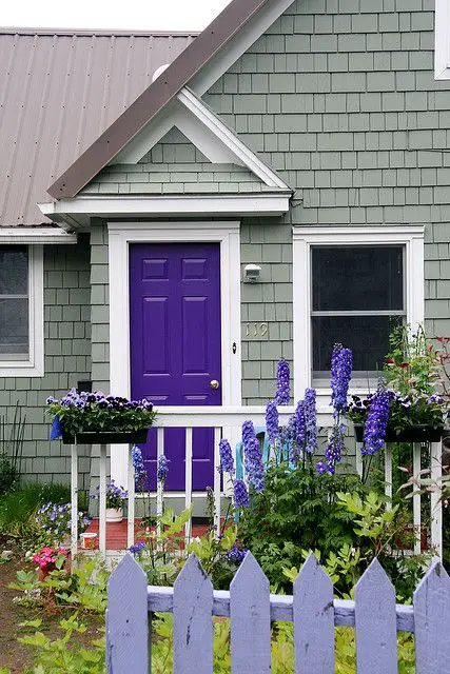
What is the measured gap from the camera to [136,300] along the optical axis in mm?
7543

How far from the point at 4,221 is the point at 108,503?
2958 millimetres

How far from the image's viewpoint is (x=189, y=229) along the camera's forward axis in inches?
293

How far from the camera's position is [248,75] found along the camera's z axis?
24.5ft

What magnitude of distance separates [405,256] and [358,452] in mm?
2954

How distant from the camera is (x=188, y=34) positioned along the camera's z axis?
35.7 feet

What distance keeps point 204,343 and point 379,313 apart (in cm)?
153

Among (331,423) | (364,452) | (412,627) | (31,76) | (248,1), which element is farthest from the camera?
(31,76)

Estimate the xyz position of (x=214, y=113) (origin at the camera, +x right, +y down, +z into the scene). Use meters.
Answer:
(-0.09, -1.85, 7.27)

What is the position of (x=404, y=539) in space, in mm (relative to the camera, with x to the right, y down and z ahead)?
(937, 1061, 4598)

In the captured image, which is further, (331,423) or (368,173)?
(368,173)

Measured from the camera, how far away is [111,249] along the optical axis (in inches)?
292

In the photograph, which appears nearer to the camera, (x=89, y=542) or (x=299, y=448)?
(x=299, y=448)

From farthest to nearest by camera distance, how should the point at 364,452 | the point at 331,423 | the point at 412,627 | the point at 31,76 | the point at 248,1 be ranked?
the point at 31,76 > the point at 248,1 > the point at 331,423 > the point at 364,452 > the point at 412,627

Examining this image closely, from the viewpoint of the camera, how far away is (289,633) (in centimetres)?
267

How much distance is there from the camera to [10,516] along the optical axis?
23.9 ft

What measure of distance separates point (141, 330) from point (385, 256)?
2.20 meters

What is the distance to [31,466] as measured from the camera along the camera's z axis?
340 inches

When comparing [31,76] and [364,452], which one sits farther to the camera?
[31,76]

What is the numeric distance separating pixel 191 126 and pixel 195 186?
1.68ft

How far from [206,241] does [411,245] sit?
1761 mm

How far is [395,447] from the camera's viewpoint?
20.2 ft

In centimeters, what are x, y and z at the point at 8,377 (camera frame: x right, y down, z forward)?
(-211, 40, 859)
